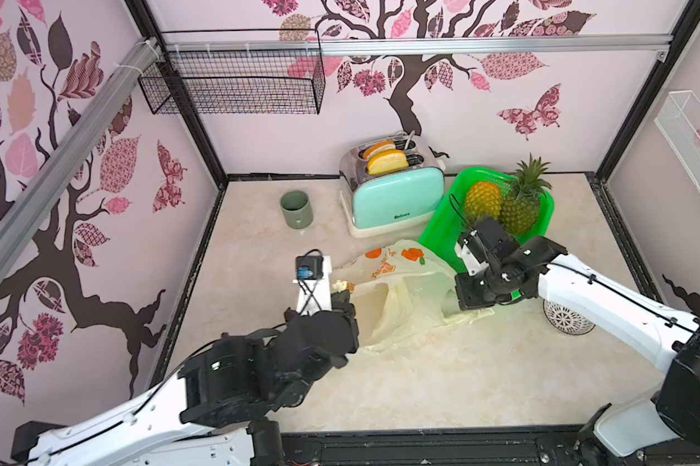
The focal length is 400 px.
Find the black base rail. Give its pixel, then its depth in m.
(384, 461), 0.763 m
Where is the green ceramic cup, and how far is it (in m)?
(295, 205), 1.080 m
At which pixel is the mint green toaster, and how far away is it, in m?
(396, 202), 0.986 m
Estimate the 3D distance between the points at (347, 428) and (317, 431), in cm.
6.0
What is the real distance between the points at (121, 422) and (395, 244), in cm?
63.3
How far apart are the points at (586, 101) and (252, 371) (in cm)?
107.1
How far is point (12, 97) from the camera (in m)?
0.589
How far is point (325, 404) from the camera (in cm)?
82.3
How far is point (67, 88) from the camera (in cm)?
69.2
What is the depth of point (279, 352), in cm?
44.5
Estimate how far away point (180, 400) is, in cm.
41.7
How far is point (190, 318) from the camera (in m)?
0.947
